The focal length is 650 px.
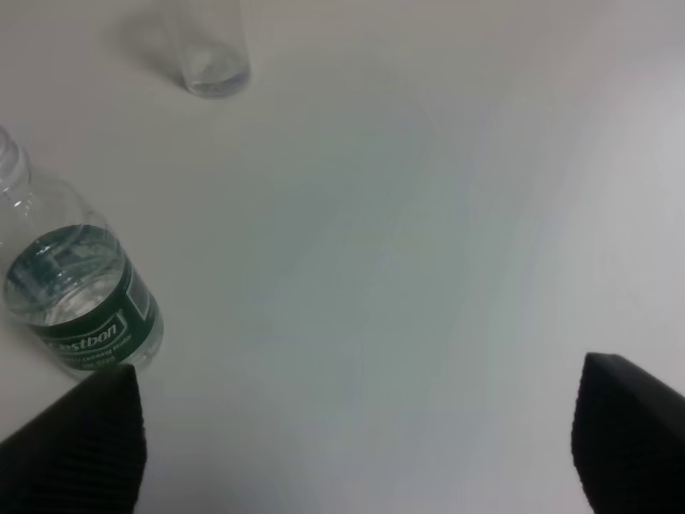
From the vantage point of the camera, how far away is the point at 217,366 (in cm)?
36.7

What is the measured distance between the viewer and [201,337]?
0.378 m

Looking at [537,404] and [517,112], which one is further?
[517,112]

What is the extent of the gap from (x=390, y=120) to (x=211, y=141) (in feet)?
0.435

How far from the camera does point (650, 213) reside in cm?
43.1

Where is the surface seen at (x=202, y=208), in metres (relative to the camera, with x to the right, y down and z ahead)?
(-0.095, -0.033, 0.438)

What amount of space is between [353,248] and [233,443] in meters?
0.142

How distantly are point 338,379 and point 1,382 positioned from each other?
0.185m

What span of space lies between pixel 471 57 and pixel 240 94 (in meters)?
0.188

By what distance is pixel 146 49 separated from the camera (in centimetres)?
54.1

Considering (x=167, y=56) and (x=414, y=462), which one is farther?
(x=167, y=56)

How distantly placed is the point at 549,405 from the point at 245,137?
10.93 inches

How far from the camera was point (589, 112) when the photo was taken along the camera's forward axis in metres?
0.489

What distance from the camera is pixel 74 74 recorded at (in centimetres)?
52.4

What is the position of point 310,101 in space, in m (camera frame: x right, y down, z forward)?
(-0.026, -0.120, 0.501)

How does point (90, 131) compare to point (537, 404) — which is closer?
point (537, 404)

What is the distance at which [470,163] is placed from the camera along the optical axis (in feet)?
1.508

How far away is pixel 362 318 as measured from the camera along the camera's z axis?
15.13 inches

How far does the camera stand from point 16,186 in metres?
0.264

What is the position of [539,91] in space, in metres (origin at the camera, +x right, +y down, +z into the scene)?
(0.150, -0.127, 0.504)

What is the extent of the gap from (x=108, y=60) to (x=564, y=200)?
372 millimetres
